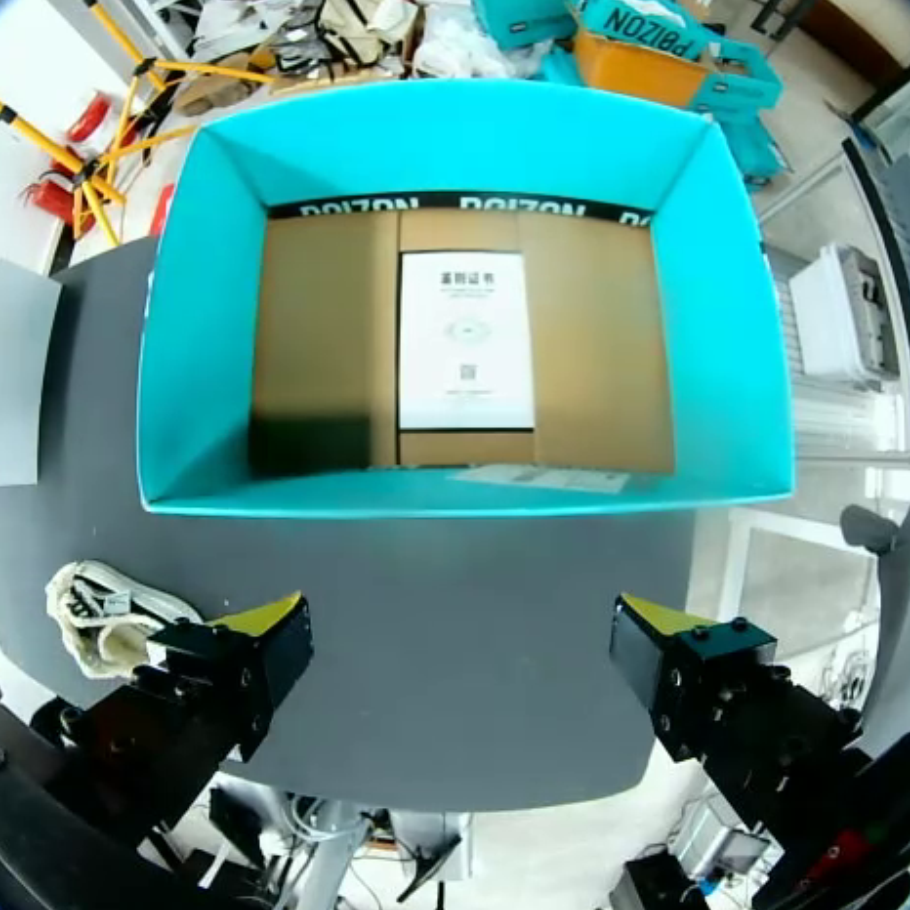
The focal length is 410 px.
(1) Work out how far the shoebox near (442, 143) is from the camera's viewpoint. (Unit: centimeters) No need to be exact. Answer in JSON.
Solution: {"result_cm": 25}
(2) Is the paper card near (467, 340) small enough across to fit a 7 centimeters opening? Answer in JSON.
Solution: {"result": false}
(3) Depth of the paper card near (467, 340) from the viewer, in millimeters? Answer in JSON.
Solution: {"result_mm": 345}
